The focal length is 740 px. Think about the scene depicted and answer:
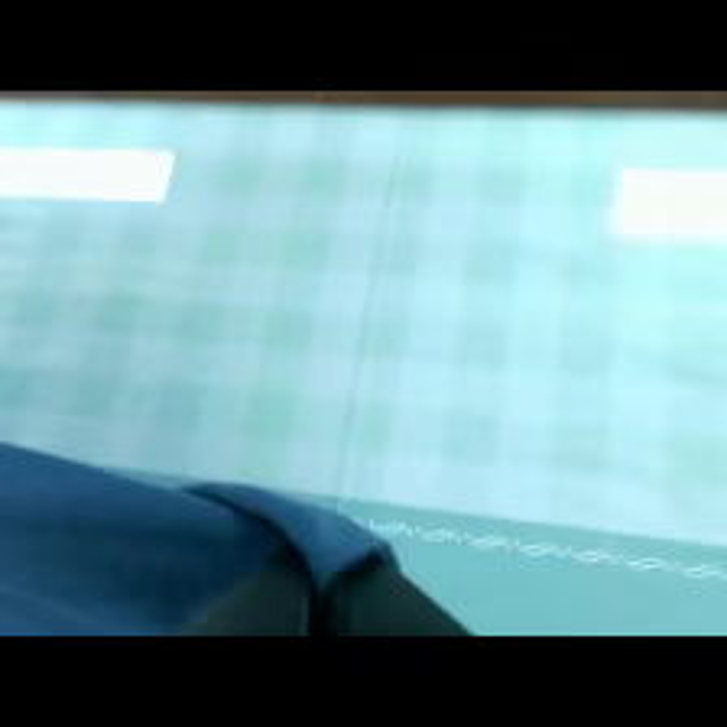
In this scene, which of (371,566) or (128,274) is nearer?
(371,566)

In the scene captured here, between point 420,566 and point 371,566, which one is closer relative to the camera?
point 371,566

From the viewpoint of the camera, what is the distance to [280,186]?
0.669m

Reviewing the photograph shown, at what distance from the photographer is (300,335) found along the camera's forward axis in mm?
619

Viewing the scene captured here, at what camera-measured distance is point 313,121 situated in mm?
685

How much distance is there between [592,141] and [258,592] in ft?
1.963

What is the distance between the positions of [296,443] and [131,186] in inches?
11.98

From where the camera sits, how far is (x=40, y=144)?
0.733 m

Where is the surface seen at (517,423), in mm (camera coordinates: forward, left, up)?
(561, -152, -15)

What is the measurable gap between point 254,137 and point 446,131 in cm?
17.5

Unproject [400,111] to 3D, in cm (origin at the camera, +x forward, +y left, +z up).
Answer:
(67.2, -7.7, 26.4)

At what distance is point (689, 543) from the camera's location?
51.1 centimetres

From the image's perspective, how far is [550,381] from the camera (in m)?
0.567

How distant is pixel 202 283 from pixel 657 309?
371 millimetres

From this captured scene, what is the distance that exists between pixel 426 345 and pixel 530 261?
0.110m

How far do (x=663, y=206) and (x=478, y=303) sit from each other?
0.167 m

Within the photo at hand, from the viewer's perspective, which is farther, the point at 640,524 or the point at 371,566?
the point at 640,524

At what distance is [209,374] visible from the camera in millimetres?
621

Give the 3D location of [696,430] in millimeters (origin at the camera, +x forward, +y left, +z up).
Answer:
(537, -274, -19)

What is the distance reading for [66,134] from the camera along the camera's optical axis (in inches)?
28.78

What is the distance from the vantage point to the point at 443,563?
0.537 m
